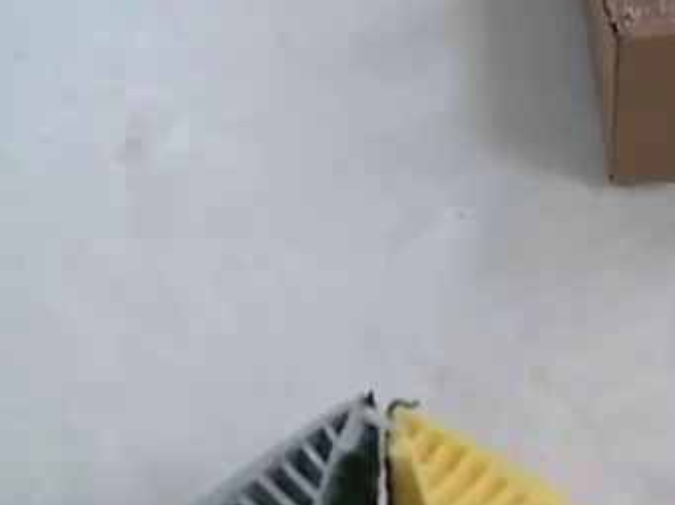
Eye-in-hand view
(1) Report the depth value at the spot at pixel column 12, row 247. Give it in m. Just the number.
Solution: 0.280
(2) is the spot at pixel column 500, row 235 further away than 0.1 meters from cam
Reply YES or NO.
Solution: YES
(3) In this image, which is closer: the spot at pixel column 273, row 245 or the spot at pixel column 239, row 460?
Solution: spot at pixel column 239, row 460
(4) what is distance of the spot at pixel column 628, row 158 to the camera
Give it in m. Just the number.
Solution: 0.236
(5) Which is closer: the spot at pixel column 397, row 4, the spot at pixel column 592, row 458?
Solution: spot at pixel column 592, row 458
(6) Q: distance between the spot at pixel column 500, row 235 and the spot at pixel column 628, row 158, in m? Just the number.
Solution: 0.041
